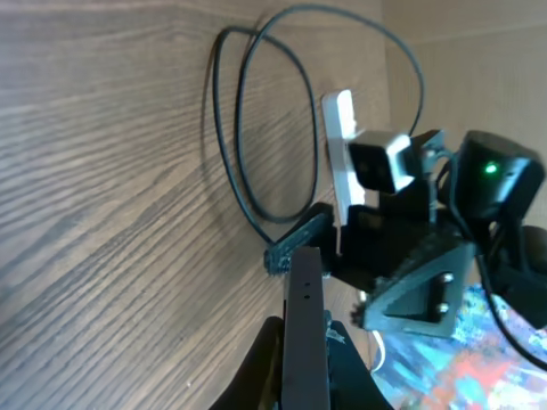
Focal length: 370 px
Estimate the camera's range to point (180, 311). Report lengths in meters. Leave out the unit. 0.272
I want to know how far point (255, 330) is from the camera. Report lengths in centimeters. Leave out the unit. 35.8
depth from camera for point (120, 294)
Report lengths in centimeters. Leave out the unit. 22.9
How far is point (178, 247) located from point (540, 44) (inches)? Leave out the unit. 30.5
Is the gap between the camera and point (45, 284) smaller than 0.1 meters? no
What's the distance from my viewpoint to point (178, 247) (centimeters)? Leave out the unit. 26.9
